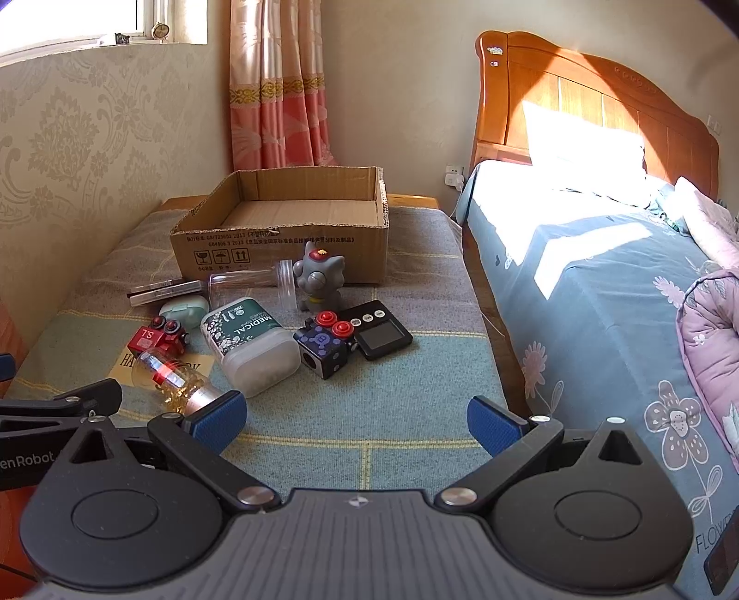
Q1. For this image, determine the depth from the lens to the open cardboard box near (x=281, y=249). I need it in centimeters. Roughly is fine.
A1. ~37 cm

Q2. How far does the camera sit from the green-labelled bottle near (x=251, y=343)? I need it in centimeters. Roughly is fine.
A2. ~28 cm

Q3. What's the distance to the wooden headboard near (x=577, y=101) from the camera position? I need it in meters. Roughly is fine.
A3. ~1.10 m

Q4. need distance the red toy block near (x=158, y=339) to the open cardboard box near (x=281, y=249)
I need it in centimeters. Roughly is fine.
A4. ~16 cm

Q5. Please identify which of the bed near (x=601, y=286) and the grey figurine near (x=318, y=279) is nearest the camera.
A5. The grey figurine

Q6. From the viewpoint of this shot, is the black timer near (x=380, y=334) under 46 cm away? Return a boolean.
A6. True

